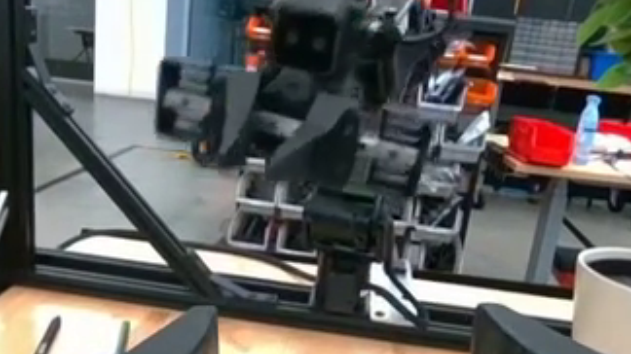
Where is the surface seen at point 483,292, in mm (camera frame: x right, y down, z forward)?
(208, 144, 782)

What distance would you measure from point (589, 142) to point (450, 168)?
0.53 m

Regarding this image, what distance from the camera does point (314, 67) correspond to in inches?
16.12

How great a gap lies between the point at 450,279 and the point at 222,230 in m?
2.49

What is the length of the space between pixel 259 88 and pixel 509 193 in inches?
173.58

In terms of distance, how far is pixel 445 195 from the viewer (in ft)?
7.36

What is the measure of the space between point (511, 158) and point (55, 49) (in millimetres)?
4389

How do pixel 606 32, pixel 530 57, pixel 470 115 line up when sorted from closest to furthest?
pixel 606 32 < pixel 470 115 < pixel 530 57

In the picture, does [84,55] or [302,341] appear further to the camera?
[84,55]

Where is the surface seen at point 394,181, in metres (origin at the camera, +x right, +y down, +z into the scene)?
(0.052, 0.004, 0.423)

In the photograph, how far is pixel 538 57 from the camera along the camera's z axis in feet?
12.46

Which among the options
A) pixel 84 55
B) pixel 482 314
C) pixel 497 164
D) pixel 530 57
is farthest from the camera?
pixel 84 55

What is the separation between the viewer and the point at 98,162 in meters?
0.63

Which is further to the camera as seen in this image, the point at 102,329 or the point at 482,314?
the point at 102,329

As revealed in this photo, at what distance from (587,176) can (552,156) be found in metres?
0.13

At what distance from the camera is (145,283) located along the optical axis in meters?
0.67

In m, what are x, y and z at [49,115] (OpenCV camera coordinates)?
(-0.267, -0.061, 0.623)

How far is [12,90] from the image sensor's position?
0.62 m

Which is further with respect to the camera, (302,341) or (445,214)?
(445,214)

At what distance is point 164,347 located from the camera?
0.08 metres

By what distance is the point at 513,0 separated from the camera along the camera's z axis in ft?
13.69

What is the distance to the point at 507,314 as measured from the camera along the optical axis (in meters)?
0.10

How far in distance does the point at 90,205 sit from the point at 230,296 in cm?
299.8
